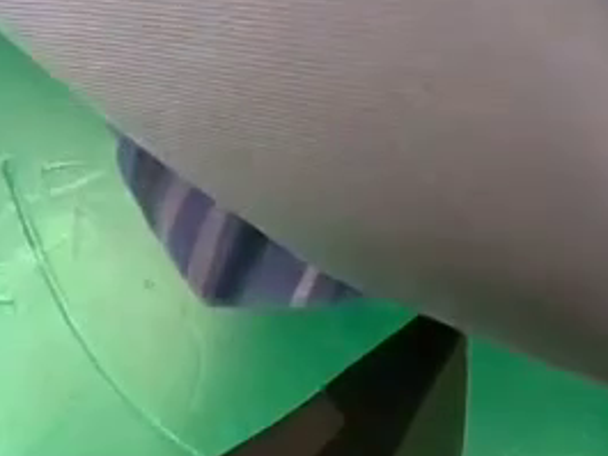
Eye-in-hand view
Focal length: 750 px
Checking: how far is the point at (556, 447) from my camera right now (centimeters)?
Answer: 13.7 centimeters
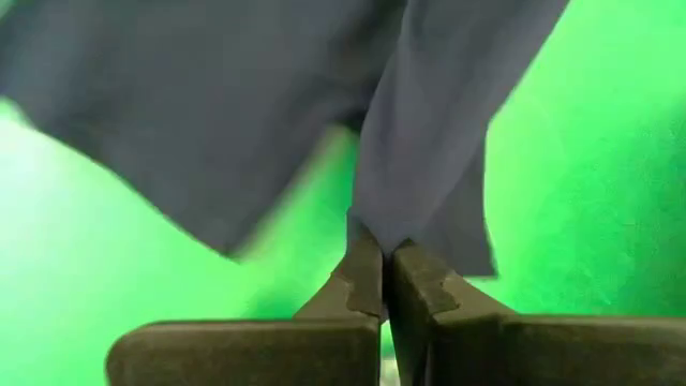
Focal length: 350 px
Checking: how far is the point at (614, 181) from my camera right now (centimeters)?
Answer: 23.5 centimeters
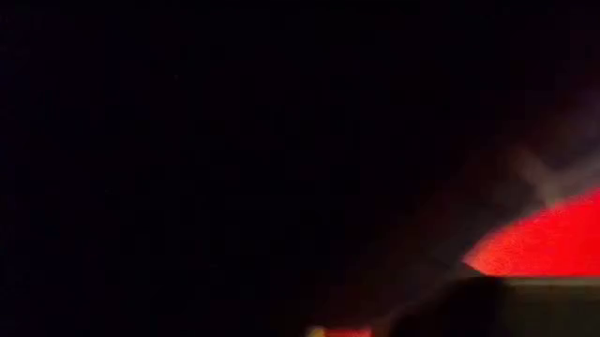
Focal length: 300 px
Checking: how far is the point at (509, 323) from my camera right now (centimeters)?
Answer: 3.6 centimeters
